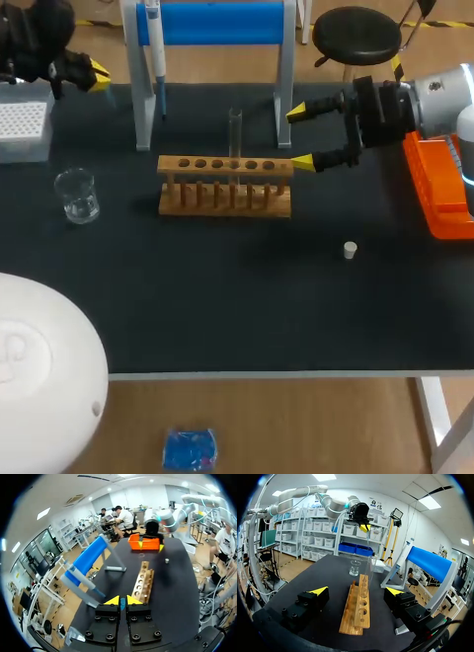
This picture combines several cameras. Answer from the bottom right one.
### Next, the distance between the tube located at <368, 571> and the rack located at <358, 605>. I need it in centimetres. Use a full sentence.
The distance separating the tube located at <368, 571> and the rack located at <358, 605> is roughly 9.4cm.

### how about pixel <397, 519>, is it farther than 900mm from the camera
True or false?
true

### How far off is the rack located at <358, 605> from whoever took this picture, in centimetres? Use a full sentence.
From the viewpoint of this photo, the rack located at <358, 605> is 18.0cm away.

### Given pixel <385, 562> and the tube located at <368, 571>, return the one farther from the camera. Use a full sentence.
Looking at pixel <385, 562> and the tube located at <368, 571>, the one further back is pixel <385, 562>.

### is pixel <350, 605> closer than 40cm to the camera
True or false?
true

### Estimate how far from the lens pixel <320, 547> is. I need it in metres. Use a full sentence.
Pixel <320, 547> has a depth from the camera of 1.958m.

